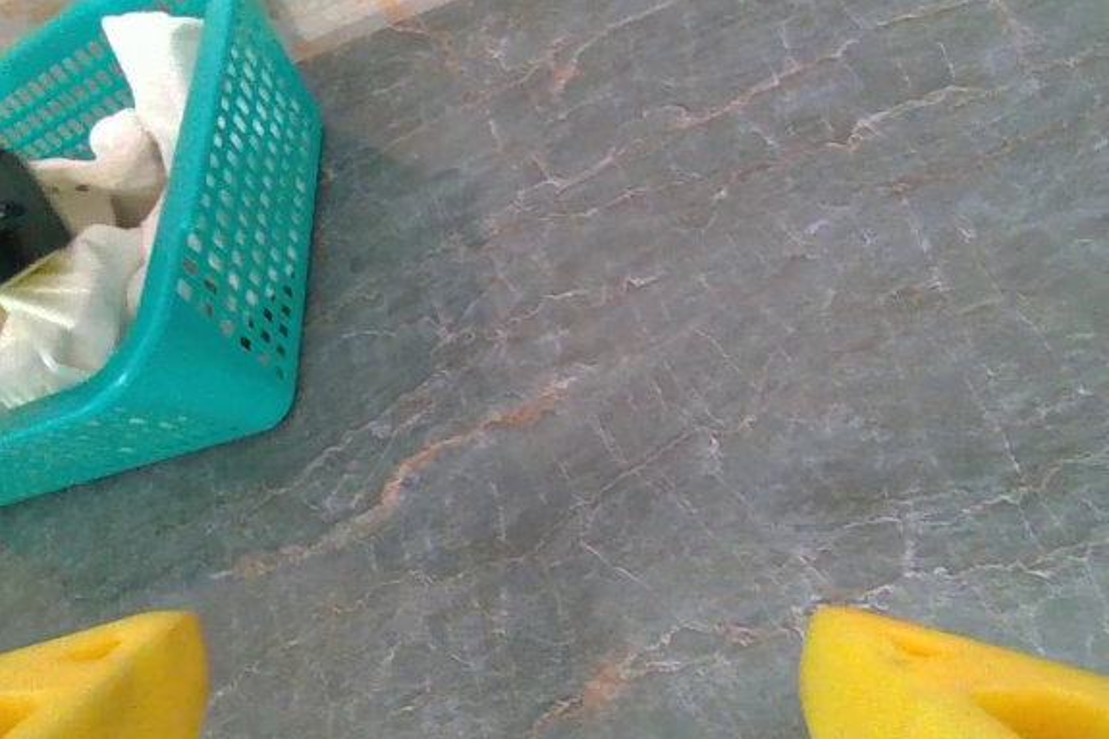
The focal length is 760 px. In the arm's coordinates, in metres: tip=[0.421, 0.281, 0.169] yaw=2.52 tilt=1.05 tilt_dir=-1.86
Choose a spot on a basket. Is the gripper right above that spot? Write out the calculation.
Basket: pixel (243, 195)
Going straight down, the gripper lands at: (770, 716)
Gap right in the image: about -0.165 m
Gap up in the image: about 0.200 m
Image right, in the arm's axes = (cos(yaw), sin(yaw)) = (cos(2.52), sin(2.52)) = (-0.813, 0.582)
Image up, in the arm's axes = (-sin(yaw), cos(yaw)) = (-0.582, -0.813)
Move = gap right * image right + gap up * image up = -0.165 * (-0.813, 0.582) + 0.200 * (-0.582, -0.813) = (0.018, -0.259) m
Target = tip + move = (0.421, 0.281) + (0.018, -0.259) = (0.439, 0.022) m
Length of the move = sqrt(0.018^2 + (-0.259)^2) = 0.260 m
Lined up (within 0.02 m)? 0.260 >= 0.02, so no
